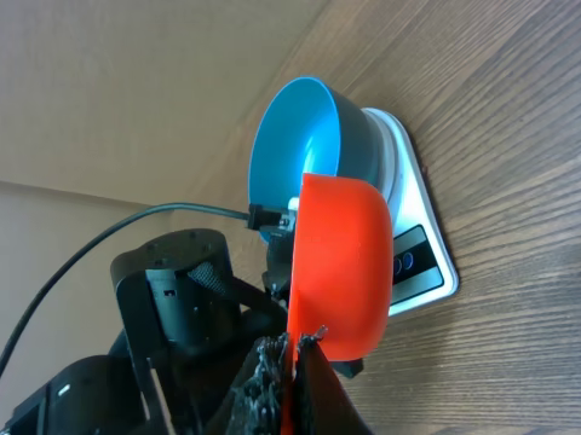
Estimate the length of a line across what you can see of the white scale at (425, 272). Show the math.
Real size ≈ 16.7 cm
Edges: (402, 125), (424, 304)
Apparent size = √((424 − 402)² + (304 − 125)²) = 180 px
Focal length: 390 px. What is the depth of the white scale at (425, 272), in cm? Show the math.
Distance = focal length × real size ÷ apparent size = 390 × 16.7 ÷ 180 = 36.2 cm
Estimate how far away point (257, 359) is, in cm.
7.9
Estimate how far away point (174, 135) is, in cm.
76.8
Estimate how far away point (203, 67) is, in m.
0.63
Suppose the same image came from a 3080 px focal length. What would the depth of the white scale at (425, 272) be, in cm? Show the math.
Distance = focal length × real size ÷ apparent size = 3080 × 16.7 ÷ 180 = 285.8 cm
